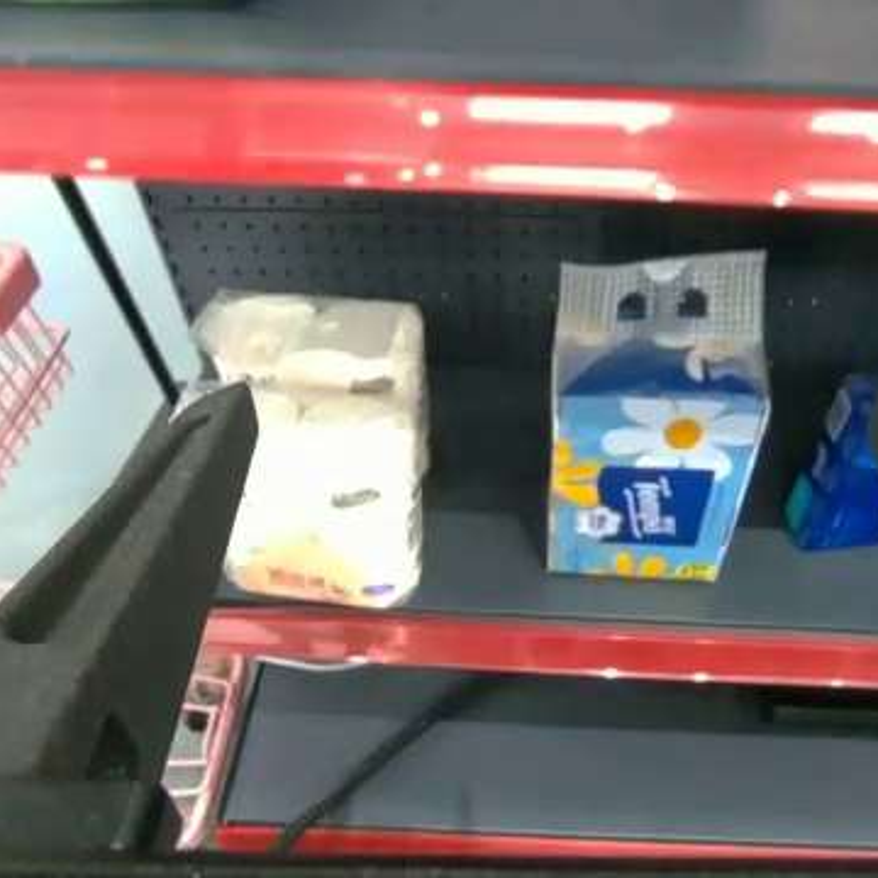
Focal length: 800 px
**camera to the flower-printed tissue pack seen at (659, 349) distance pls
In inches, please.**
The camera is 20.4in from the flower-printed tissue pack seen at (659, 349).

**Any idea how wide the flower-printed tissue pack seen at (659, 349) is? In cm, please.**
Maybe 13.2cm.

